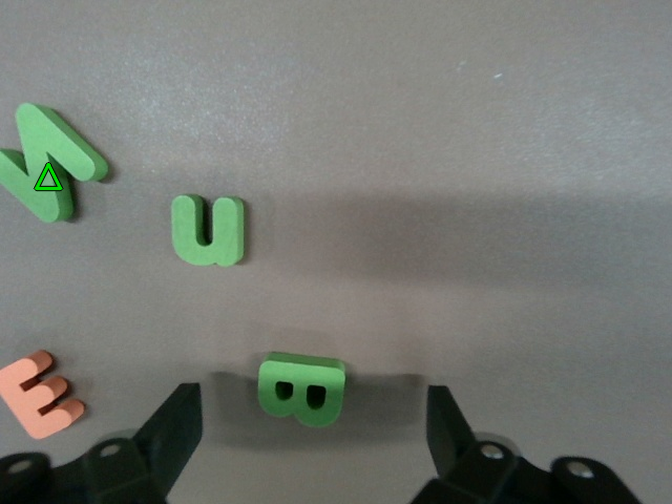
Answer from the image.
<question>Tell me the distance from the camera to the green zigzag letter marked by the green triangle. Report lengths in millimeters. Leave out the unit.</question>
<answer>138</answer>
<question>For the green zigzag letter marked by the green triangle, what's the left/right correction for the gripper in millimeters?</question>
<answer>left by 89</answer>
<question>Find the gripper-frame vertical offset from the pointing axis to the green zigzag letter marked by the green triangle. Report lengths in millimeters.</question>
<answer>up by 91</answer>
